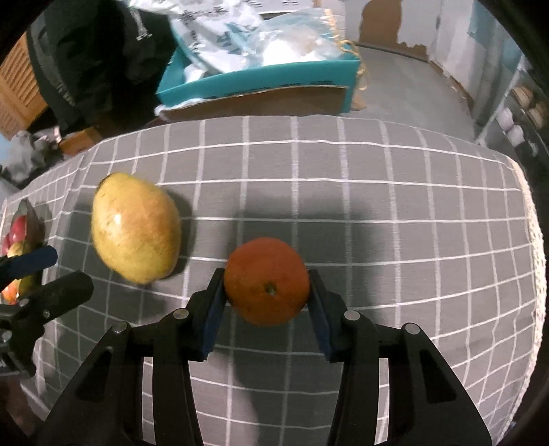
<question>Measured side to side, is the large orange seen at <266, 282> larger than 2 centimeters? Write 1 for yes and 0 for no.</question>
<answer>1</answer>
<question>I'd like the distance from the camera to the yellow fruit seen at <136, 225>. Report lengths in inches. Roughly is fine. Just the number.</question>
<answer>4</answer>
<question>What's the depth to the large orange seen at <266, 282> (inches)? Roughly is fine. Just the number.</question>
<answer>3</answer>
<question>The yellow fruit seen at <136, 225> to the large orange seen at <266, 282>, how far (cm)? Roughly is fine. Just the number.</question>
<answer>9</answer>
